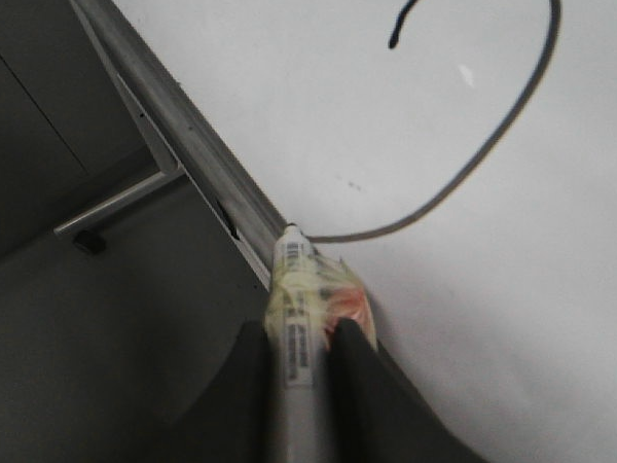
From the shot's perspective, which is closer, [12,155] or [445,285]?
[445,285]

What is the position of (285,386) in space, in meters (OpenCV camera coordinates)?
(-0.004, 0.028, 0.092)

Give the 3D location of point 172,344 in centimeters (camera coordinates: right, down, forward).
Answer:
(-30.8, 25.4, 114.5)

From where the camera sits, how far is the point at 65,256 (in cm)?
127.6

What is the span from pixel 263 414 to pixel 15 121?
112.3cm

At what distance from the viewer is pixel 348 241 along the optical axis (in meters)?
0.19

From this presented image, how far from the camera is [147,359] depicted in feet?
3.71

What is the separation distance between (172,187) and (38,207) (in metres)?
0.32

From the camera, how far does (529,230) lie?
145mm

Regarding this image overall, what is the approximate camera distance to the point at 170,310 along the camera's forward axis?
118.6cm

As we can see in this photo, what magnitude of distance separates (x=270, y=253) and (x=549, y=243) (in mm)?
105

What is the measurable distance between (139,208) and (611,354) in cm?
131.2

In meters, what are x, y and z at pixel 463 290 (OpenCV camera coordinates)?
(0.048, 0.018, 0.159)

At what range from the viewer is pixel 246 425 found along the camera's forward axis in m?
0.07

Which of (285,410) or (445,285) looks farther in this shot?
(445,285)

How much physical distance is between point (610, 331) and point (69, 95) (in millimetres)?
1092

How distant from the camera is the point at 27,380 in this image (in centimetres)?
113.0

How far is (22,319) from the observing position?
1205 millimetres

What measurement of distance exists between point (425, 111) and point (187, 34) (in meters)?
0.14

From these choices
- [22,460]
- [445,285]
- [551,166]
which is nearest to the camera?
[551,166]

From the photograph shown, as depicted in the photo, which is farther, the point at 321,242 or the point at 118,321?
the point at 118,321

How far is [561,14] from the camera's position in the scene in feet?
0.45

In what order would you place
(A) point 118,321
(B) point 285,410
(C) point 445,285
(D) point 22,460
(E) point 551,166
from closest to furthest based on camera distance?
(B) point 285,410, (E) point 551,166, (C) point 445,285, (D) point 22,460, (A) point 118,321
